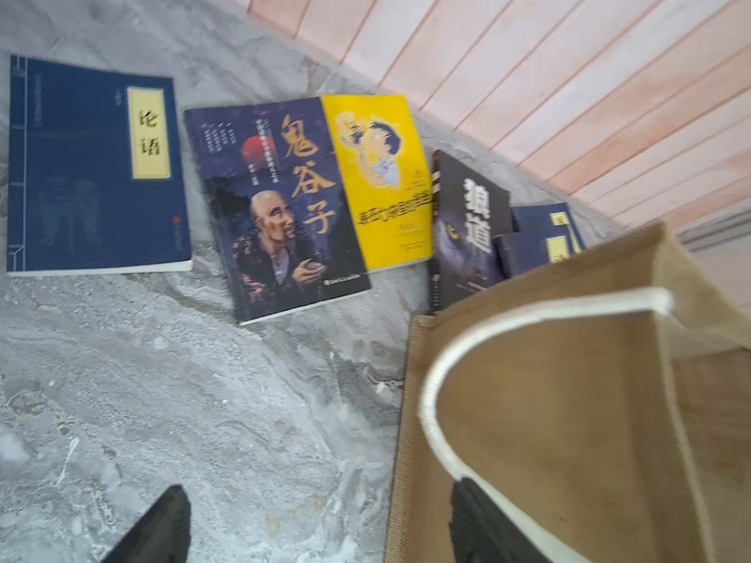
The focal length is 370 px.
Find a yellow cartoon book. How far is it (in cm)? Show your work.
Location: (380, 154)
Endpoints: (364, 95), (409, 263)
Size in pixels = √((409 - 364)² + (263 - 95)²) = 174 px
Physical size ≈ 20.7 cm
Distance = focal length · physical size / size in pixels = 370 · 20.7 / 174 = 44.0 cm
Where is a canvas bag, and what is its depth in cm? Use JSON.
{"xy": [609, 419], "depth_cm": 21.8}
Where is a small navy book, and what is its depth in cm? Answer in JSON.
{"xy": [96, 175], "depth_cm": 31.2}
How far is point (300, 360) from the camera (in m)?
0.351
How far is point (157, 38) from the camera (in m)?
0.388
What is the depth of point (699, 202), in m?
0.664
